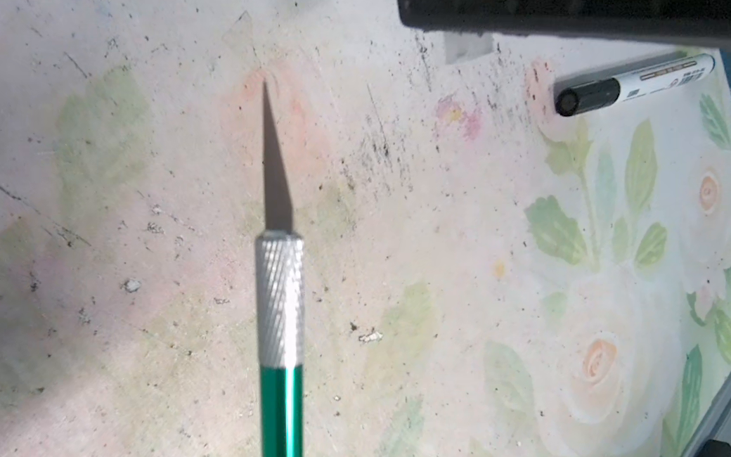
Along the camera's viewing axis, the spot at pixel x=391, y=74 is 20.9 centimeters out.
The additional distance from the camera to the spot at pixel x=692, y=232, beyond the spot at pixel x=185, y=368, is 19.6 centimeters.
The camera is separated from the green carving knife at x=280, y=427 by 7.9 centimeters.
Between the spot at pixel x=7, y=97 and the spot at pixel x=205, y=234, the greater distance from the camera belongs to the spot at pixel x=205, y=234.
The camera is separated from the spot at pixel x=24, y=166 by 12.7 centimeters.
